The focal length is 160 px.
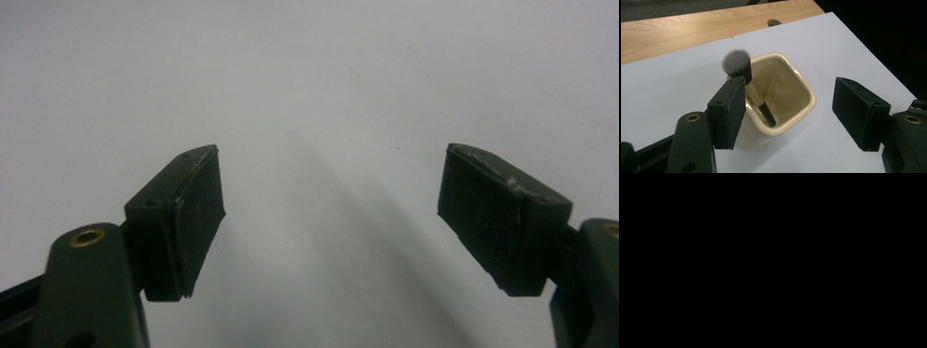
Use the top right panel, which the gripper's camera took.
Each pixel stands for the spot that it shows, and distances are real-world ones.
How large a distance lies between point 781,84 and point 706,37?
208 mm

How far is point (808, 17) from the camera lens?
0.508m

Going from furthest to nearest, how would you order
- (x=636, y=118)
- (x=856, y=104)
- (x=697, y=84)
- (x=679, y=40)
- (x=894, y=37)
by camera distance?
1. (x=894, y=37)
2. (x=679, y=40)
3. (x=697, y=84)
4. (x=636, y=118)
5. (x=856, y=104)

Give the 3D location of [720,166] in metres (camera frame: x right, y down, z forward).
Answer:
(-0.070, 0.105, 0.206)

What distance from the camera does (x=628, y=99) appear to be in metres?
0.205

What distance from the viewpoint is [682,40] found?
0.298 m

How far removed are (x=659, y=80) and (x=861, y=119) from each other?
10.31 inches

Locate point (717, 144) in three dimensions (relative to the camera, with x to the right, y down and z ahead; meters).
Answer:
(-0.027, 0.028, 0.075)

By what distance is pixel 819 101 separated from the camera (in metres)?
0.325

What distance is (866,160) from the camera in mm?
297

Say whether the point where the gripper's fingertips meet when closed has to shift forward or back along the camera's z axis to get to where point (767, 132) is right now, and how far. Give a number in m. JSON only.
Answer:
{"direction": "forward", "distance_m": 0.028}

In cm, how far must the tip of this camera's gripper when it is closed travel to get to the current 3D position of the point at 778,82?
10.8

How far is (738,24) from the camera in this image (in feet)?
1.226

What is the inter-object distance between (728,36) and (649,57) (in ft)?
0.494

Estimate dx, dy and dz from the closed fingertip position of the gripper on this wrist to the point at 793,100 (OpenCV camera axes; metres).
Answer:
(0.015, 0.017, 0.096)

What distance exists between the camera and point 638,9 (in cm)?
107.5

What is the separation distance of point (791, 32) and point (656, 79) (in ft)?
0.996

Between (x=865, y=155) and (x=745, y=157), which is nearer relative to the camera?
(x=745, y=157)

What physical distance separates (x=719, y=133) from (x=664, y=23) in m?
0.327

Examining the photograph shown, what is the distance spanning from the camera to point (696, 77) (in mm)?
251

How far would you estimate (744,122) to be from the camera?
0.513 feet

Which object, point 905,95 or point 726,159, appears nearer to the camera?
point 726,159

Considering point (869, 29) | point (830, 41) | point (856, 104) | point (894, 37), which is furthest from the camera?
point (869, 29)

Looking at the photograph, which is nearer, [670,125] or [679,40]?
[670,125]

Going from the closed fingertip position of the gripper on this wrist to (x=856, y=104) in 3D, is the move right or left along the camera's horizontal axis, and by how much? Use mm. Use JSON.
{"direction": "right", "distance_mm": 33}

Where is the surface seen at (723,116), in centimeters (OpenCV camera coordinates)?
(-2.3, 1.3, 7.1)
